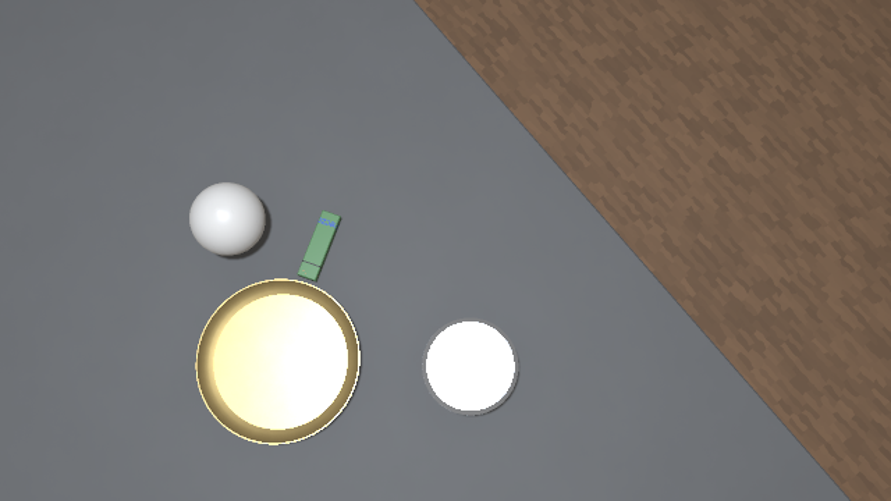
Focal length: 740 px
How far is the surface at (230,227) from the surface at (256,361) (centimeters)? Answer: around 12.7 cm
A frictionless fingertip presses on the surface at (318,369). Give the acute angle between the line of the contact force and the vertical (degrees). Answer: around 0°
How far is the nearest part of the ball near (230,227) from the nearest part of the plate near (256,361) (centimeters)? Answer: around 3.0 cm
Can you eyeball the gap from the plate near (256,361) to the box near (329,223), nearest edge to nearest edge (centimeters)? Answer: around 0.6 cm
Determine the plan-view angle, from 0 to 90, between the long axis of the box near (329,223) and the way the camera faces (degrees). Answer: around 19°
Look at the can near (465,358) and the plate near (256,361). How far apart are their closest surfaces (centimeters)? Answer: around 5.7 cm
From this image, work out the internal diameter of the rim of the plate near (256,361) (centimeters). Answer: around 14.6 cm
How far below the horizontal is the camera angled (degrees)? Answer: around 78°
